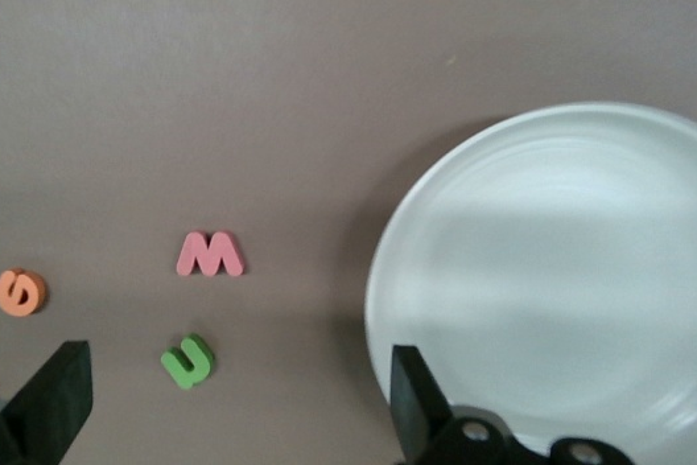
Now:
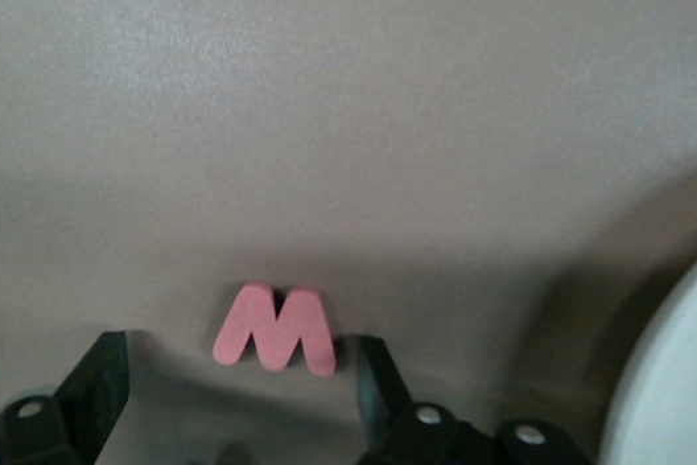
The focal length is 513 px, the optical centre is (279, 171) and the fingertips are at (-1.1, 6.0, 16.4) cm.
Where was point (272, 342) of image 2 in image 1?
[207, 262]
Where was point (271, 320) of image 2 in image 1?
[205, 250]
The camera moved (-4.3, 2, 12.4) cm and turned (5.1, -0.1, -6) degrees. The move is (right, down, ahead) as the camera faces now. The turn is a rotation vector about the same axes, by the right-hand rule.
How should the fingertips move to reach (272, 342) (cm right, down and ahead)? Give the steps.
Same point in image 1: (207, 262)
Lens distortion: small
With the camera's turn undone = (207, 262) rotated by (-5.1, 0.1, 6) degrees = (195, 302)
Parallax in x = 195 − 272 = -77 px
Pixels from centre = 195 − 279 = -84 px
Depth = (focal length × move right − pixels from centre × move ahead) / parallax = (513 × (-4.3) − (-84) × 12.4) / (-77) = (-2205.9 − (-1041.6)) / (-77) = -1164.3 / (-77) = 15.1 cm
Right of the camera = (x − centre x) × depth / focal length = (272 − 279) × 15.1 / 513 = -0.2 cm
Down from the camera = (y − centre y) × depth / focal length = (342 − 171) × 15.1 / 513 = 5.0 cm
From the fingertips = (right, down, depth) − fingertips = (-0.2, 5.0, 15.1) − (-1.1, 6.0, 16.4) = (0.9, -1.0, -1.3) cm
Between the fingers? yes
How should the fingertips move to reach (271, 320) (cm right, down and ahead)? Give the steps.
Same point in image 1: (205, 250)
Lens distortion: small
With the camera's turn undone = (205, 250) rotated by (-5.1, 0.1, 6) degrees = (194, 289)
Parallax in x = 194 − 271 = -77 px
Pixels from centre = 194 − 279 = -85 px
Depth = (focal length × move right − pixels from centre × move ahead) / parallax = (513 × (-4.3) − (-85) × 12.4) / (-77) = (-2205.9 − (-1054)) / (-77) = -1151.9 / (-77) = 15.0 cm
Right of the camera = (x − centre x) × depth / focal length = (271 − 279) × 15.0 / 513 = -0.2 cm
Down from the camera = (y − centre y) × depth / focal length = (320 − 171) × 15.0 / 513 = 4.4 cm
From the fingertips = (right, down, depth) − fingertips = (-0.2, 4.4, 15.0) − (-1.1, 6.0, 16.4) = (0.9, -1.6, -1.4) cm
Between the fingers? maybe
